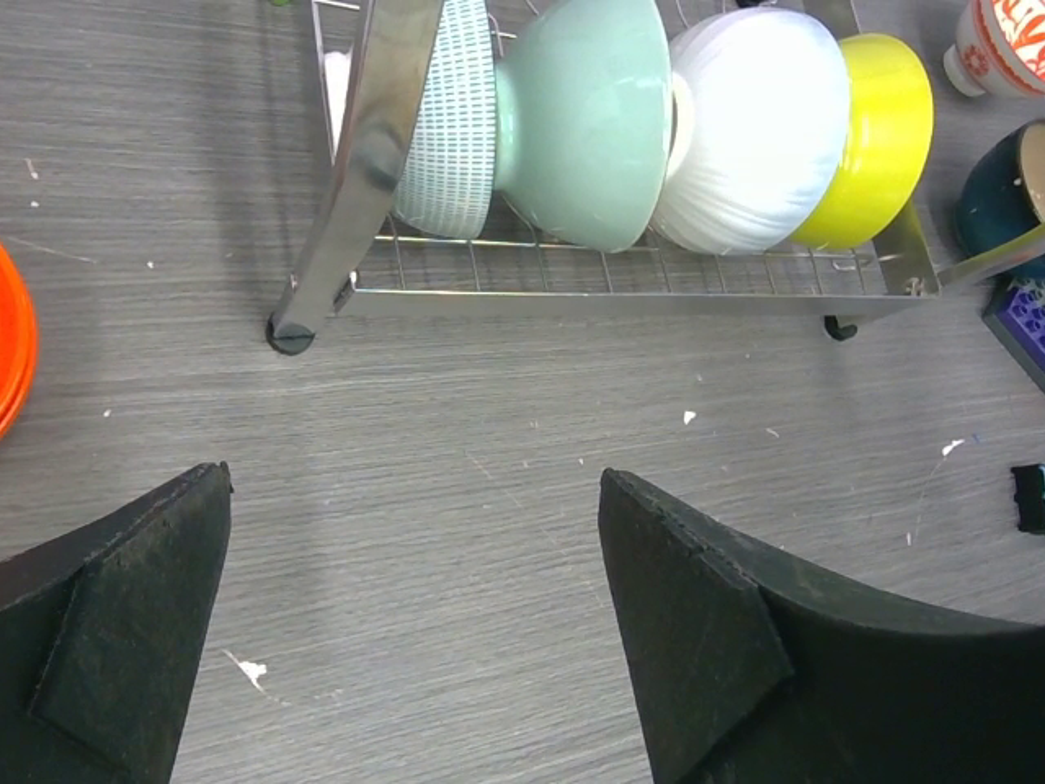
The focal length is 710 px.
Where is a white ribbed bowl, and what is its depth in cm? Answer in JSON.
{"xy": [758, 56], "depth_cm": 30.6}
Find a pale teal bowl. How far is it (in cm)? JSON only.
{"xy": [585, 110], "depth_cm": 27.9}
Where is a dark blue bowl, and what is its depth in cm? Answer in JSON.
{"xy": [993, 213], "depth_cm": 50.8}
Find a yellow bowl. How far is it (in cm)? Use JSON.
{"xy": [893, 98], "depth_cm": 33.0}
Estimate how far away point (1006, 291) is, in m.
0.544
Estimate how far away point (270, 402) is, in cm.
33.1
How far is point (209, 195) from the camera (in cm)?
34.5
